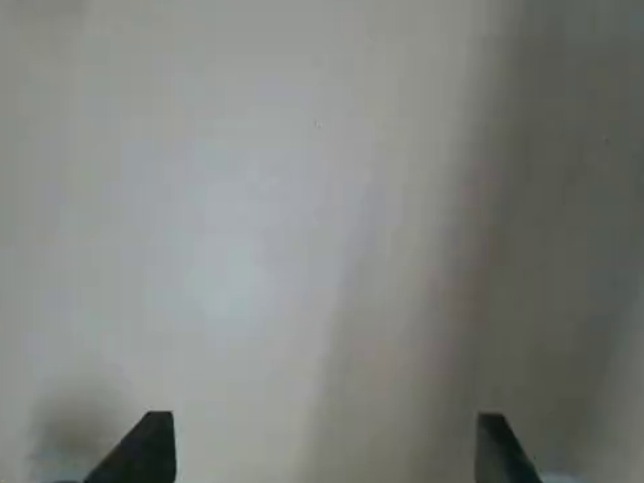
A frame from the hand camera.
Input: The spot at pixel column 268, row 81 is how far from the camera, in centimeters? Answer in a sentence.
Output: The estimated depth of the spot at pixel column 268, row 81 from the camera is 53 centimeters.
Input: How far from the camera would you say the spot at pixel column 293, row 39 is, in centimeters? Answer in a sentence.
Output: The distance from the camera to the spot at pixel column 293, row 39 is 52 centimeters.
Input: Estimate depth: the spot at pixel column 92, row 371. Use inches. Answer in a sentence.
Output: From the viewpoint of this photo, the spot at pixel column 92, row 371 is 25 inches away.
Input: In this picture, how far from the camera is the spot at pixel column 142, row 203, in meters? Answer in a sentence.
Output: The distance between the lens and the spot at pixel column 142, row 203 is 0.58 meters.
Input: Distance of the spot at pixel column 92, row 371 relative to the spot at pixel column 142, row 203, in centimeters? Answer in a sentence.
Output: The direct distance between the spot at pixel column 142, row 203 and the spot at pixel column 92, row 371 works out to 22 centimeters.
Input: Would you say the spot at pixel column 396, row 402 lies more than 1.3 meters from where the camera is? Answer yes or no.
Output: No
